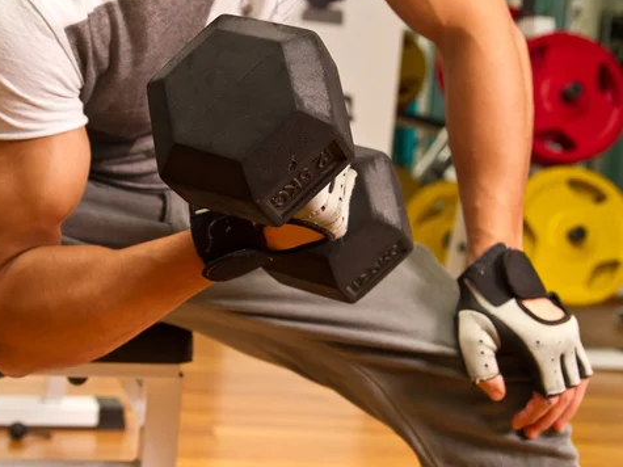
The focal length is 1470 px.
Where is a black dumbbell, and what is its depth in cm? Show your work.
Pixel: (274, 147)
Edge pixels: (188, 45), (384, 273)
Size in the image = sqrt((384 - 188)^2 + (273 - 45)^2) = 301 px
True size ≈ 22.5 cm
Distance from the camera = focal length * true size / size in the image = 1470 * 22.5 / 301 = 109.9 cm
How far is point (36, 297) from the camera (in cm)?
137.0
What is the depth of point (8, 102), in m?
1.348
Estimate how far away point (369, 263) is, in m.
1.302
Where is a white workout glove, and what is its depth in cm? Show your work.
Pixel: (516, 324)
Edge pixels: (468, 268), (569, 387)
Size in the image = sqrt((569 - 468)^2 + (387 - 268)^2) = 156 px
True size ≈ 15.4 cm
Distance from the camera = focal length * true size / size in the image = 1470 * 15.4 / 156 = 145.1 cm
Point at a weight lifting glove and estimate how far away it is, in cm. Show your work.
Pixel: (248, 236)
Edge pixels: (198, 253), (349, 202)
Size in the image = sqrt((349 - 198)^2 + (253 - 202)^2) = 159 px
True size ≈ 13.1 cm
Distance from the camera = focal length * true size / size in the image = 1470 * 13.1 / 159 = 121.1 cm
